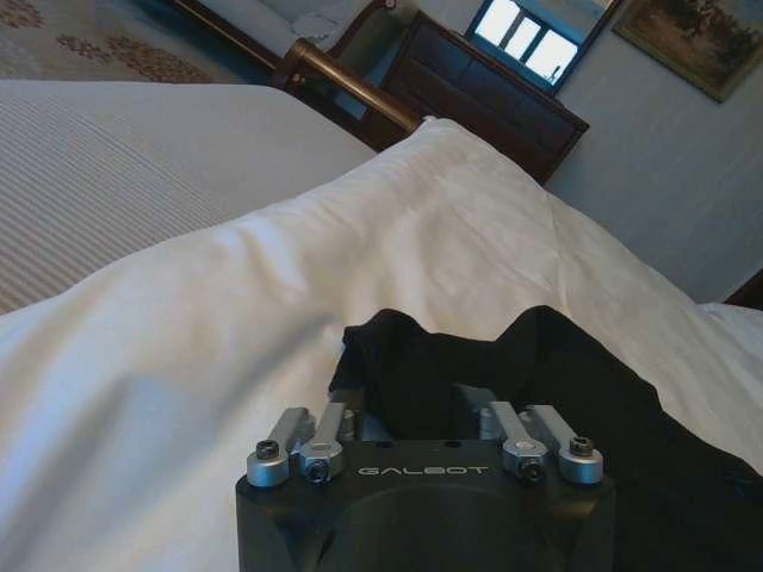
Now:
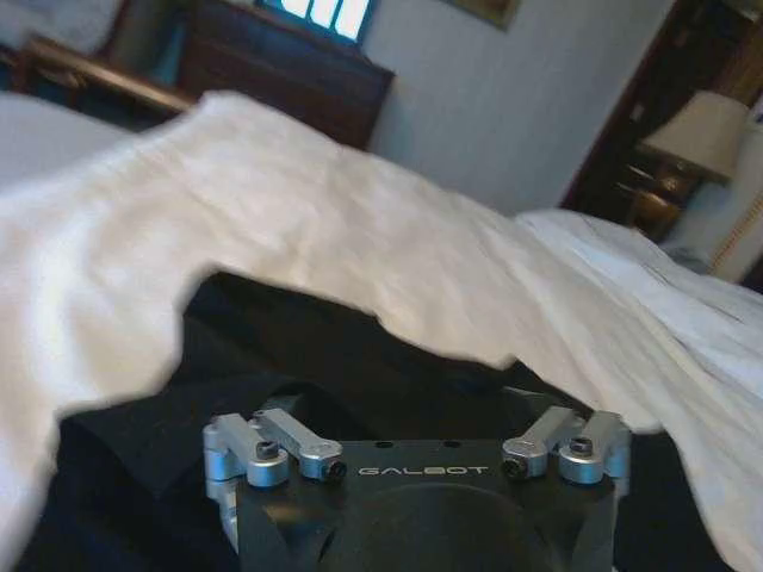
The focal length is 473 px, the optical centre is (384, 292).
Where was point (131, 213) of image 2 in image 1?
[428, 222]
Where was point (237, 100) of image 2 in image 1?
[455, 126]
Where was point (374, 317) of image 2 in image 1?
[654, 390]
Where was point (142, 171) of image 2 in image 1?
[416, 182]
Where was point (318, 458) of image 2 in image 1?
moved
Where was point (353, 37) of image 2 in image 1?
[551, 83]
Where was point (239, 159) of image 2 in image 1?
[478, 186]
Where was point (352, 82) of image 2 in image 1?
[542, 127]
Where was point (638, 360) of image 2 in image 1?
out of view
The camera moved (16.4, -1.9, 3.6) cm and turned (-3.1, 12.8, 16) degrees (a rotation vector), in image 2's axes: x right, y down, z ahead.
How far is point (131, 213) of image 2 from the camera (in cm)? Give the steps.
In image 1: (428, 222)
Lens distortion: small
Without the rotation = (428, 222) rotated by (3.1, -12.8, -16) degrees = (298, 200)
Parallax in x = 298 − 131 = 167 px
Pixels from centre = 298 − 384 = -86 px
Depth = (focal length × move right − pixels from centre × move ahead) ÷ parallax = (473 × 16.4 − (-86) × 3.6) ÷ 167 = (7757.2 − (-309.6)) ÷ 167 = 8066.8 ÷ 167 = 48.3 cm
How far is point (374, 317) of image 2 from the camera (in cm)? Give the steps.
In image 1: (654, 390)
Lens distortion: small
Without the rotation = (654, 390) rotated by (3.1, -12.8, -16) degrees = (539, 299)
Parallax in x = 539 − 374 = 165 px
Pixels from centre = 539 − 384 = 155 px
Depth = (focal length × move right − pixels from centre × move ahead) ÷ parallax = (473 × 16.4 − 155 × 3.6) ÷ 165 = (7757.2 − 558) ÷ 165 = 7199.2 ÷ 165 = 43.6 cm
